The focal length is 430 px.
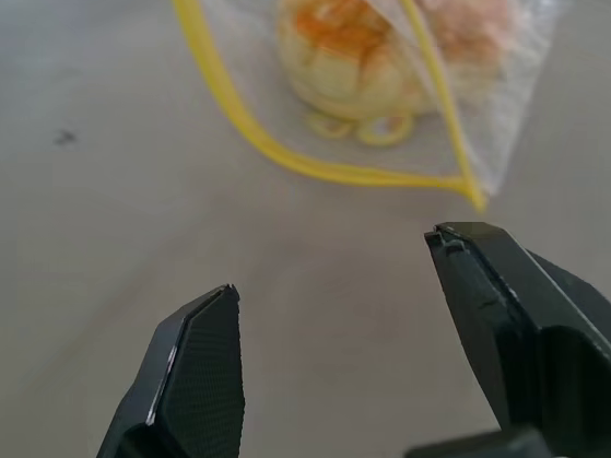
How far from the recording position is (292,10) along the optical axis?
7.27 inches

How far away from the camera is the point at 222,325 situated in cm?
9.3

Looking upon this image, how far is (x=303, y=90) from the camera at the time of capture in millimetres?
192

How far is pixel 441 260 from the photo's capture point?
84 mm

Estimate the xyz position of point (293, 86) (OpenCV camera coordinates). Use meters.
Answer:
(-0.005, -0.064, 0.195)

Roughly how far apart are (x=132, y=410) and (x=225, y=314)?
0.04 meters

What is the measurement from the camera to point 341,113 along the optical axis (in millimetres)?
191

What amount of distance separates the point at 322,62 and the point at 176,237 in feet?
0.30

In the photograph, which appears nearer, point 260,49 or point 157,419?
point 157,419

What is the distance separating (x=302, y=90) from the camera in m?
0.19

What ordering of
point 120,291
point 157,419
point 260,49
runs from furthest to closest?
point 260,49 → point 120,291 → point 157,419

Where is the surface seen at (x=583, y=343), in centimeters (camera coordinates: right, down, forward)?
(3.7, 1.5, 5.8)

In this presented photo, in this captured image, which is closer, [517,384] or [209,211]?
[517,384]

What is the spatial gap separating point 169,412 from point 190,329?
17mm

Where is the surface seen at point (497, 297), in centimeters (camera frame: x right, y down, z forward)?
(2.9, 1.1, 6.6)

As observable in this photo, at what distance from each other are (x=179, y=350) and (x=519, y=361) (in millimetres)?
53

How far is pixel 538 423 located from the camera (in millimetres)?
64

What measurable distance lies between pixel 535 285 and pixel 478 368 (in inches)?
0.67

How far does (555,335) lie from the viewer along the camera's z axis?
59 mm

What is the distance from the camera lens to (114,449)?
5.9 centimetres

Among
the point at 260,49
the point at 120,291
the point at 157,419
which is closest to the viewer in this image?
the point at 157,419

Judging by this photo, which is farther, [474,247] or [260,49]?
[260,49]
